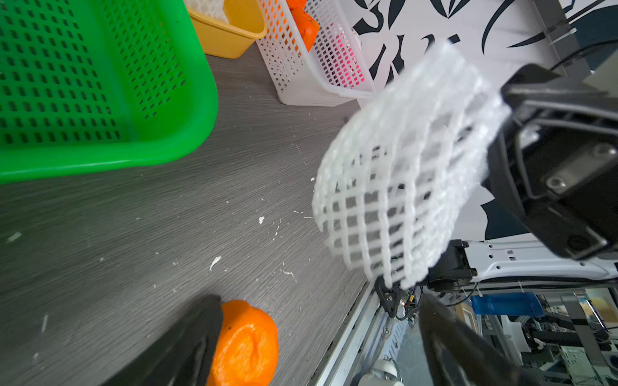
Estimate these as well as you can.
Prompt: Gripper tips nearest to the yellow tub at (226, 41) or the orange at (245, 358)?
Response: The orange.

Prompt: The white basket at (305, 71) left of the gripper? Return a boolean.
Response: True

Prompt: Looking through the wrist camera, do I go up or down to face the white basket at (305, 71) head-on?
Response: Up.

